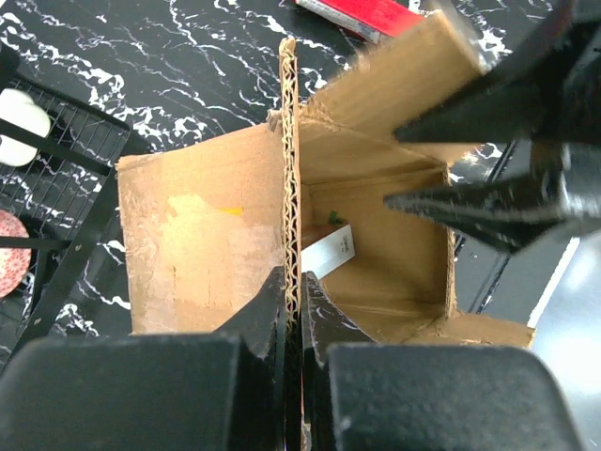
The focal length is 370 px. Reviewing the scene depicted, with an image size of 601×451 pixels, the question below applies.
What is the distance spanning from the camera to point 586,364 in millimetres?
458

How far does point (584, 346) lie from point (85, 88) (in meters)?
0.744

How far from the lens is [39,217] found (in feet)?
1.595

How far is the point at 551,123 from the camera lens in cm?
17.9

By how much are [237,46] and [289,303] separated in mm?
494

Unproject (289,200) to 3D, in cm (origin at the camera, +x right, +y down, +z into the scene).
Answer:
(-0.4, -0.8, 10.9)

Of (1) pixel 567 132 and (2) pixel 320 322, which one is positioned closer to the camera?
(2) pixel 320 322

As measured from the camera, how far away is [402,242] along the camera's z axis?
38.6 cm

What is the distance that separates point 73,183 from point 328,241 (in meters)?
0.357

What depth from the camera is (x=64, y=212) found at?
48.6 cm

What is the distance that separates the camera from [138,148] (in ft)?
1.498

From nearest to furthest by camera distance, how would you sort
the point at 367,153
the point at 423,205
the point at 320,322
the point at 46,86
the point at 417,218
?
the point at 320,322 < the point at 423,205 < the point at 367,153 < the point at 417,218 < the point at 46,86

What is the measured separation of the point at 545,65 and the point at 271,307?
0.153 meters

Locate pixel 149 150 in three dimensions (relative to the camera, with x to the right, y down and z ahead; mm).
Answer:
(-205, -106, 492)

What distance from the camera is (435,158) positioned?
28.9 cm

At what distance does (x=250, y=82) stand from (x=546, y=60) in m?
0.413

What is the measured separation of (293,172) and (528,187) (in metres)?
0.097

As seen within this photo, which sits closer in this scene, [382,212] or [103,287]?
[382,212]

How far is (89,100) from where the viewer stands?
0.501m

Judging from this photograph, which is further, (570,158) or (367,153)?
(367,153)

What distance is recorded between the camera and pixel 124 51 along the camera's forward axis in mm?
507

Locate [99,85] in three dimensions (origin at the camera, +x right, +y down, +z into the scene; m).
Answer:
(-0.281, -0.200, 0.503)

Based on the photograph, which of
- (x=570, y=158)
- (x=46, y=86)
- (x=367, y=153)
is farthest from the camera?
(x=46, y=86)
